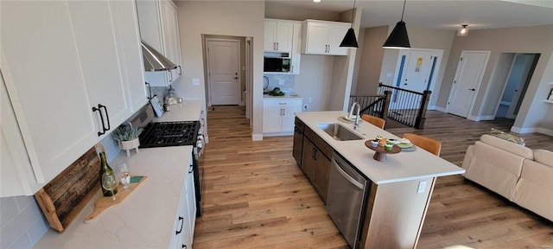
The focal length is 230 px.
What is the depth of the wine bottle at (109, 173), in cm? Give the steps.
Endpoints: (104, 151), (109, 196)
Real size ≈ 29.2 cm
Size in pixels = √((109 - 104)² + (196 - 151)²) = 45 px
Depth = focal length · real size / size in pixels = 230 · 29.2 / 45 = 149.2 cm
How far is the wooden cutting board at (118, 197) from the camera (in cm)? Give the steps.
Endpoints: (85, 218), (147, 177)
Real size ≈ 45.9 cm
Size in pixels = √((147 - 85)² + (218 - 177)²) = 74 px
Depth = focal length · real size / size in pixels = 230 · 45.9 / 74 = 142.7 cm
